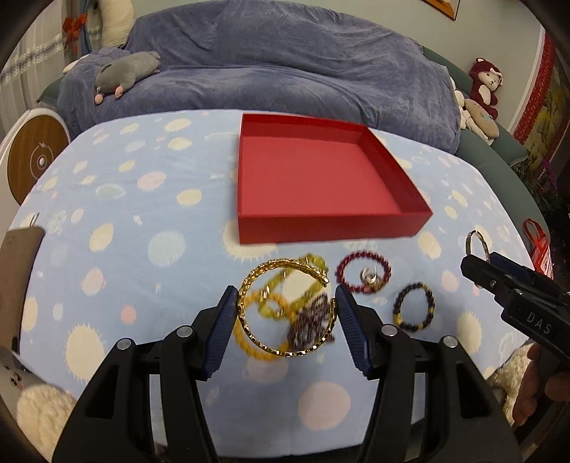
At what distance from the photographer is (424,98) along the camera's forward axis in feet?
3.024

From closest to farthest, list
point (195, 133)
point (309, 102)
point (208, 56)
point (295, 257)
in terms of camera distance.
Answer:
1. point (295, 257)
2. point (195, 133)
3. point (309, 102)
4. point (208, 56)

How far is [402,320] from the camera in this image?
0.655 ft

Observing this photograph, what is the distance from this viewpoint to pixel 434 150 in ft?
1.682

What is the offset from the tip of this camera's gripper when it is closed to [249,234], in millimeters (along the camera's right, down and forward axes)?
(-36, -32, 88)

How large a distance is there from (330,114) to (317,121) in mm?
572

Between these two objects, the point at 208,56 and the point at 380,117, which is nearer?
the point at 380,117

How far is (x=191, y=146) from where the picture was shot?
0.341 meters

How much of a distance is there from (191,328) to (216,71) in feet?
3.962

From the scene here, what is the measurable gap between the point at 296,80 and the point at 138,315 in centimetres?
101.6

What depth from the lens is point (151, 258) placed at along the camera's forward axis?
20.7 centimetres

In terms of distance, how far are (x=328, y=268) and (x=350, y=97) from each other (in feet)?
2.989

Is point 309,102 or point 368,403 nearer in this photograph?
point 368,403

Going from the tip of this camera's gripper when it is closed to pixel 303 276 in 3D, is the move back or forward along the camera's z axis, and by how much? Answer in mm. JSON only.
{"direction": "forward", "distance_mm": 91}

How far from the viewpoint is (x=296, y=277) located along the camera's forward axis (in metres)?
0.219

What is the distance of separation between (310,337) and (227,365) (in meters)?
0.078

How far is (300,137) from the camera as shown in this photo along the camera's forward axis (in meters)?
0.388

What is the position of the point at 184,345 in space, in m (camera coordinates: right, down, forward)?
(-0.035, 0.040, 0.063)

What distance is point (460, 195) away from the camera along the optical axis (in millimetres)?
386

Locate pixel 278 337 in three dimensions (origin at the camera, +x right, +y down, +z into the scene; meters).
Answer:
(-0.006, 0.095, 0.181)

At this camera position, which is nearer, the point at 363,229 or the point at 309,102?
the point at 363,229

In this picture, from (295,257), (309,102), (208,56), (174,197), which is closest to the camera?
(295,257)

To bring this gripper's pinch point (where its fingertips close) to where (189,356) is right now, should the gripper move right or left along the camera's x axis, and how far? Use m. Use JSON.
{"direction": "left", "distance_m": 0.033}

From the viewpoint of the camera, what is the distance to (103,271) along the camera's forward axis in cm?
18.3

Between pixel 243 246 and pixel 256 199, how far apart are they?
0.236 feet

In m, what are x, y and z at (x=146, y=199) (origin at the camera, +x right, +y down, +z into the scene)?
(-0.190, -0.044, 0.255)

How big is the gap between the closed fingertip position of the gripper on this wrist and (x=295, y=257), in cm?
10.5
